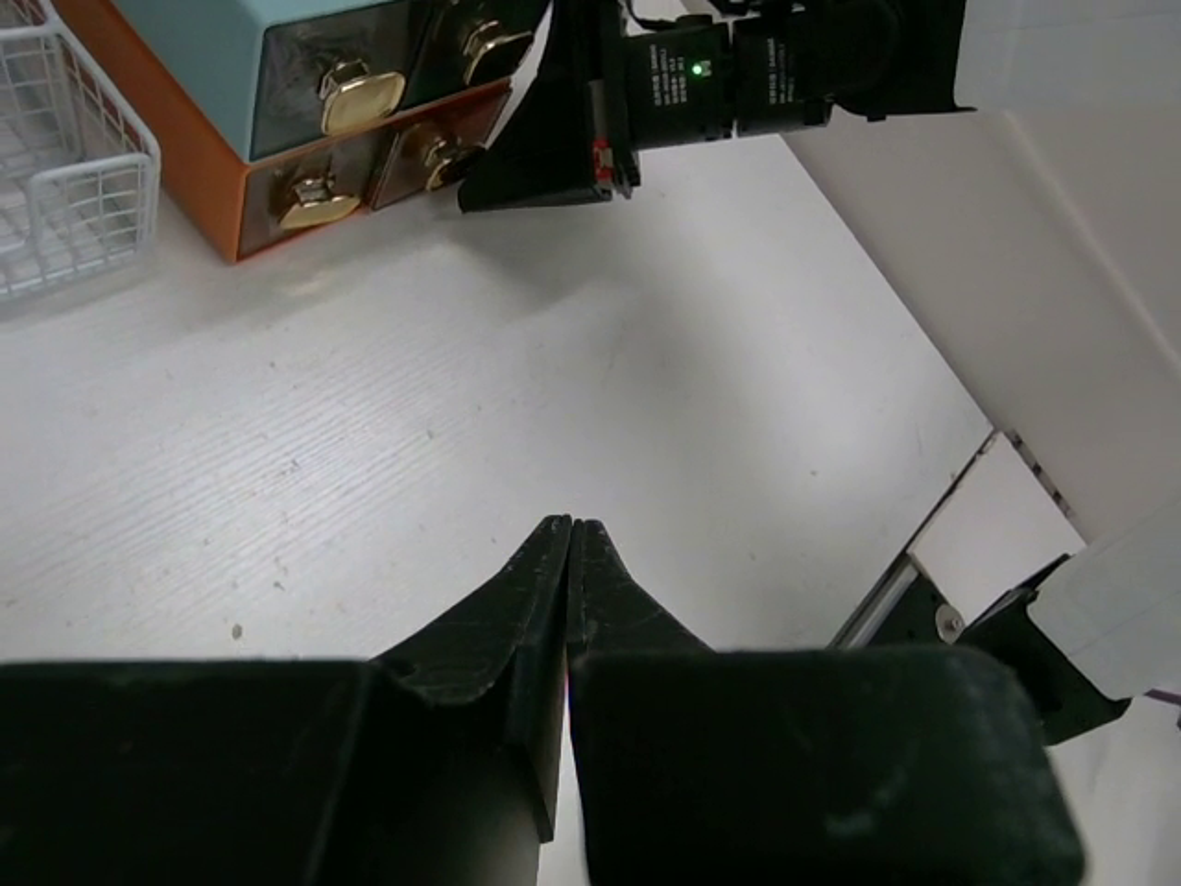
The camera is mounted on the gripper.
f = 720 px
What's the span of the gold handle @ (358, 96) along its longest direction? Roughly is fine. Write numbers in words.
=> Three centimetres.
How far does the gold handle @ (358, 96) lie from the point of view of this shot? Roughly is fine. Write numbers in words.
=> Twenty-eight centimetres.
